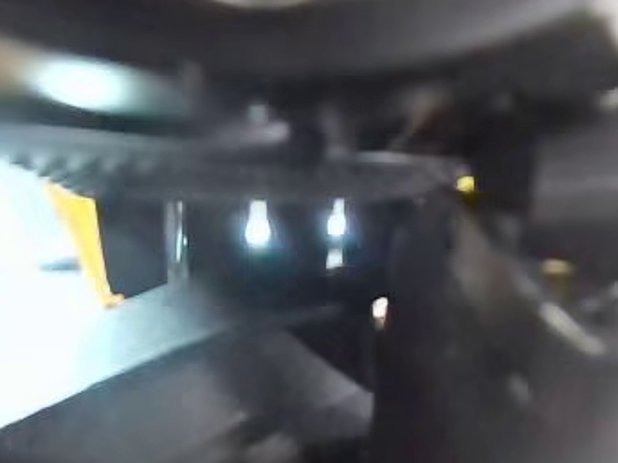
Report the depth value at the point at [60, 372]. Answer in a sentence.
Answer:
The point at [60, 372] sits 3.0 inches from the camera.
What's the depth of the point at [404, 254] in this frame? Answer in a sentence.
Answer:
The camera sees the point at [404, 254] at a depth of 2.6 inches.
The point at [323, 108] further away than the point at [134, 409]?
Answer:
No
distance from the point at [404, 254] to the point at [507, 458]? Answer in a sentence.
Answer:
As the crow flies, the point at [404, 254] to the point at [507, 458] is 1.0 inches.
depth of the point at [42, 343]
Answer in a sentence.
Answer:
The point at [42, 343] appears at a camera distance of 3.3 inches.
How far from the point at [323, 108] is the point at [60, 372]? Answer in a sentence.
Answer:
The distance from the point at [60, 372] to the point at [323, 108] is 2.2 inches.
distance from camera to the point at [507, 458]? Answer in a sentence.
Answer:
The point at [507, 458] appears at a camera distance of 2.2 inches.
